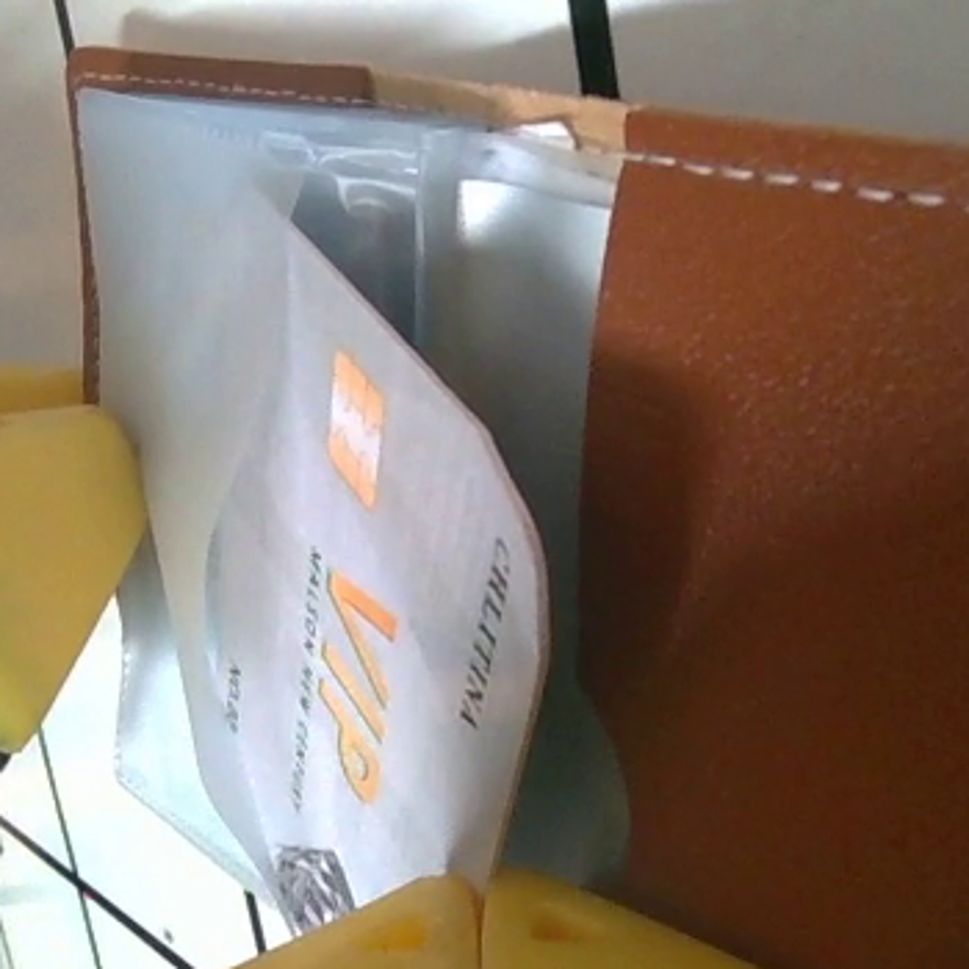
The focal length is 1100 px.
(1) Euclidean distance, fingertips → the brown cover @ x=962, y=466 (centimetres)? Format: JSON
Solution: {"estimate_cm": 5.6}
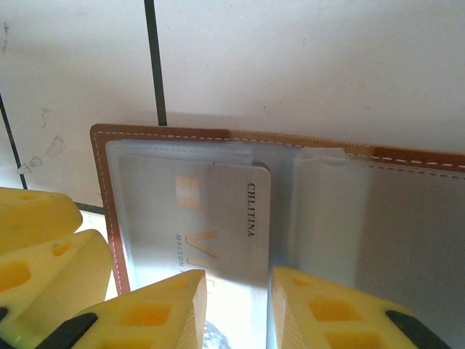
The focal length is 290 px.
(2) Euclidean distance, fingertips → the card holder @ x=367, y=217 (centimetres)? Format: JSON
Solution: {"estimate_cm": 4.5}
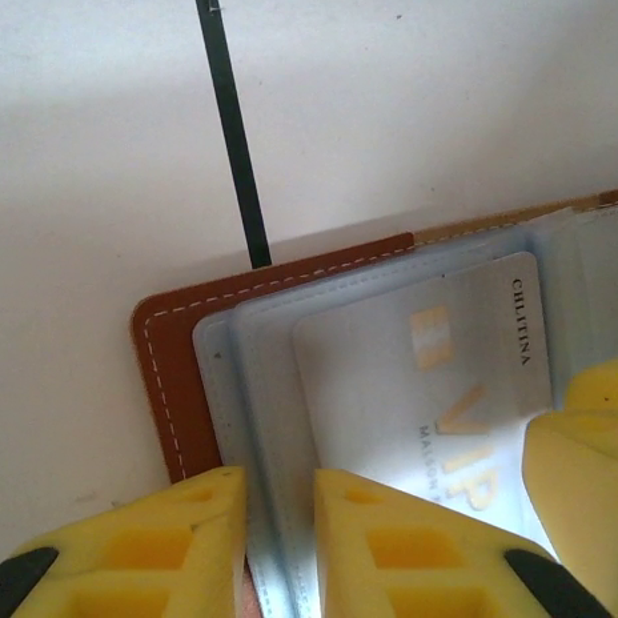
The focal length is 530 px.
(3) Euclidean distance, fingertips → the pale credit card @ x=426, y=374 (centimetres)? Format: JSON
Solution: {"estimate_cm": 3.5}
